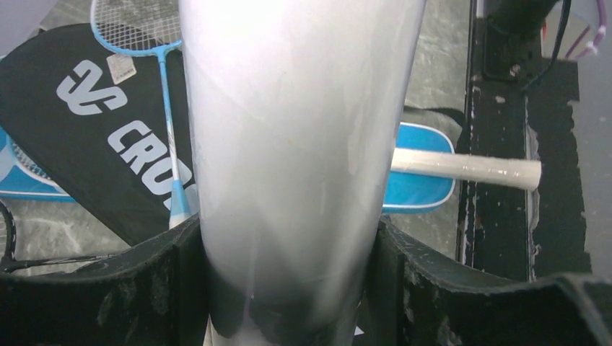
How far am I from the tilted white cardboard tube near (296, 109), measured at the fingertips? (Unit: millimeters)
89 mm
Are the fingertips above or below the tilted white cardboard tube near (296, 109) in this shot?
below
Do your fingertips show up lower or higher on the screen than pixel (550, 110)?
lower
